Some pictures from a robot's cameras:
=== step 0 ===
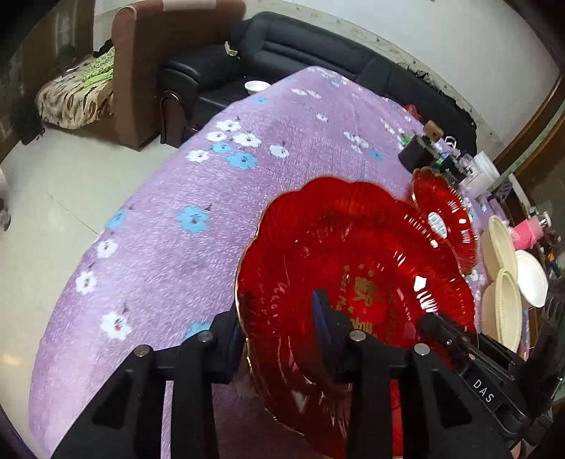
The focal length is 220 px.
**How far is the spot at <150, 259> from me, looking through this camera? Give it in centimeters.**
About 12.3 centimeters

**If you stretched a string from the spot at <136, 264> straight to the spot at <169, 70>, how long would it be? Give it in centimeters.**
About 116.2 centimeters

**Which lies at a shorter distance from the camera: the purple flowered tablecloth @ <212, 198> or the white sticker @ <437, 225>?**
The purple flowered tablecloth

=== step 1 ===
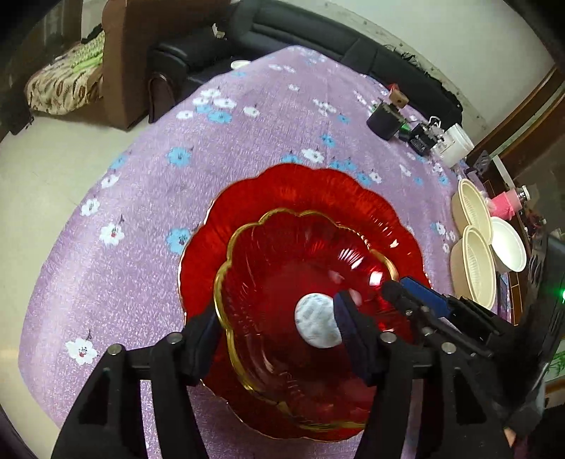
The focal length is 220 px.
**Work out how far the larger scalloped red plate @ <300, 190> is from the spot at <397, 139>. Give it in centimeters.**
About 34.1 centimeters

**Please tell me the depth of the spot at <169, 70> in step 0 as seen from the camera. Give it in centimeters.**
About 74.3 centimeters

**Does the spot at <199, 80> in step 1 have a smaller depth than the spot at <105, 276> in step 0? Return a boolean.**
False

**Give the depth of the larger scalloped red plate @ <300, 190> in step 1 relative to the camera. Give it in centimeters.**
About 16.5 centimeters

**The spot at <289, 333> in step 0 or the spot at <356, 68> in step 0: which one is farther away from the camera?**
The spot at <356, 68> in step 0

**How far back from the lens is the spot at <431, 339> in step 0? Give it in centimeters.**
About 13.8 centimeters

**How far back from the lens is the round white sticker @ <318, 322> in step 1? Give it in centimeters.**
About 15.2 centimeters

